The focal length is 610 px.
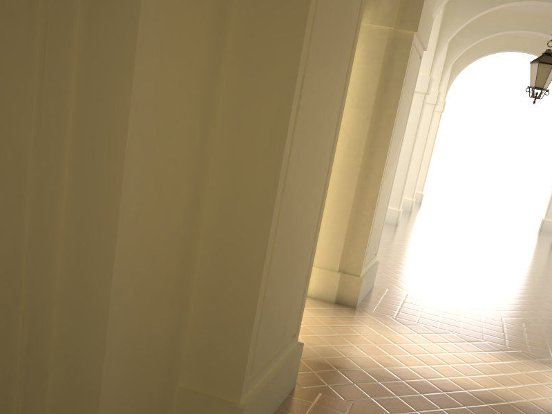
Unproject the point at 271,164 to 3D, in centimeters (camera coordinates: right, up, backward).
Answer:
(-3, 25, -374)

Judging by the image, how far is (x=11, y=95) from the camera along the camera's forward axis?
265 cm

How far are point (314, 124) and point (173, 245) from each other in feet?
4.40

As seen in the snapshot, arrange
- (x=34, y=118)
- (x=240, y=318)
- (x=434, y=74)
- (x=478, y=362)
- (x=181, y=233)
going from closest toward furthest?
(x=34, y=118), (x=181, y=233), (x=240, y=318), (x=478, y=362), (x=434, y=74)

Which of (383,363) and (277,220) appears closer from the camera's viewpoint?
(277,220)

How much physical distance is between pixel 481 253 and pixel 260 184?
1217 cm

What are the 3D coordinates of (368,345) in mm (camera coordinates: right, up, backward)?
(1060, -1581, -6757)

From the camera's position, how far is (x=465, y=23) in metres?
16.2

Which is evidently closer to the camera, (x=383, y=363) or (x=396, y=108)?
(x=383, y=363)

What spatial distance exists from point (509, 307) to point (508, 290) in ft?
4.65

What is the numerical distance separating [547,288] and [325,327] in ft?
22.6

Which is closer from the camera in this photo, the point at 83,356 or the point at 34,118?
the point at 34,118

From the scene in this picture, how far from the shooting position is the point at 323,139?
457cm

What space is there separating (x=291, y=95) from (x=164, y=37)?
88 cm

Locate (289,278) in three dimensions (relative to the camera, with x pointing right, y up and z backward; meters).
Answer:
(0.10, -0.53, -4.49)

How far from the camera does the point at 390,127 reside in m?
7.94

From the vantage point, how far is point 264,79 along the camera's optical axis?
12.2ft

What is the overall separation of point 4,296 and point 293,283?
7.65 feet

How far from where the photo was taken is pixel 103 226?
298cm

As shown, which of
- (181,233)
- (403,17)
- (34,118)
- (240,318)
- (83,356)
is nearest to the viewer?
(34,118)

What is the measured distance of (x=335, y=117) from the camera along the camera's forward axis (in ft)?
15.6

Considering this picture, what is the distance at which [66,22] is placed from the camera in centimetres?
284

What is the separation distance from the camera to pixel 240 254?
3.85 m
